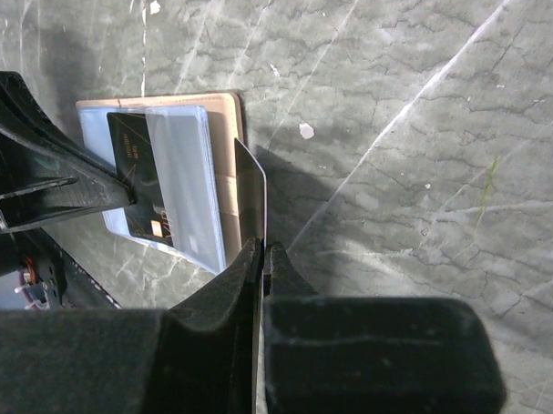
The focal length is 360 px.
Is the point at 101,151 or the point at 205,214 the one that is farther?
the point at 101,151

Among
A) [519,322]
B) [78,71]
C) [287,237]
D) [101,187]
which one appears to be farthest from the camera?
[78,71]

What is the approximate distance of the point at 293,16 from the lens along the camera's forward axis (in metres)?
0.143

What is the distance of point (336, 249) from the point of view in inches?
6.48

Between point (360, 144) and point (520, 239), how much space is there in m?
0.065

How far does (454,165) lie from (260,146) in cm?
8.7

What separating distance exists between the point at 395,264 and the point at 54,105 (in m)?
0.297

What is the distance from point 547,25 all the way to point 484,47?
1.6 cm

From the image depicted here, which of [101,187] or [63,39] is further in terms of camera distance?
[63,39]

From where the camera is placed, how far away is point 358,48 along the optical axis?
131 mm

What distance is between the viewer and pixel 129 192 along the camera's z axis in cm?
23.5

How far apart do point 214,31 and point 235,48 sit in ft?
0.051

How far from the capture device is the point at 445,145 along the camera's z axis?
4.84 inches

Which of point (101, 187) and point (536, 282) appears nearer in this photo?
point (536, 282)

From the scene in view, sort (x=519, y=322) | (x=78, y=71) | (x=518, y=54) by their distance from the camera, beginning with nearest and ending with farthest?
(x=518, y=54) < (x=519, y=322) < (x=78, y=71)

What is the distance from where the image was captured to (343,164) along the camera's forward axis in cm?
14.9

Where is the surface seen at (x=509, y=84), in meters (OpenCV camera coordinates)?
(0.071, -0.037, 0.107)

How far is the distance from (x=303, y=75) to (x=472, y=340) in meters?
0.134

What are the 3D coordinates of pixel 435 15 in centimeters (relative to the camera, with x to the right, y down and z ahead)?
(5.1, -6.2, 11.3)

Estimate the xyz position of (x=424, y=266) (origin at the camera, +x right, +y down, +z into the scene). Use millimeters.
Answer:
(58, 23, 141)

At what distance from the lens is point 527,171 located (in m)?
0.111

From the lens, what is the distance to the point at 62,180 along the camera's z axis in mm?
230

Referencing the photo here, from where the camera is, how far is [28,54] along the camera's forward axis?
0.296 meters
